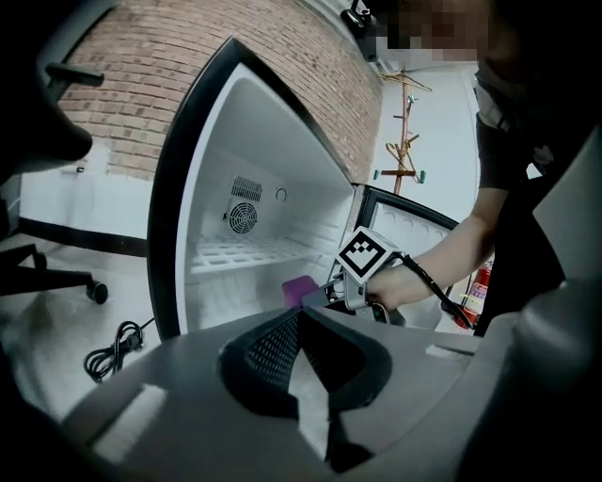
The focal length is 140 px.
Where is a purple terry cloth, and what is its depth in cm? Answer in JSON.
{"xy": [295, 288], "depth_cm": 29.5}
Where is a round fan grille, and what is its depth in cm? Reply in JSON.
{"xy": [243, 215], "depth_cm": 35.5}
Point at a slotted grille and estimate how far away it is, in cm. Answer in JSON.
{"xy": [243, 188], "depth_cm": 33.8}
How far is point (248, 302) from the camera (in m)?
0.447
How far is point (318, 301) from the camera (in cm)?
23.9
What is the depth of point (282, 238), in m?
0.468
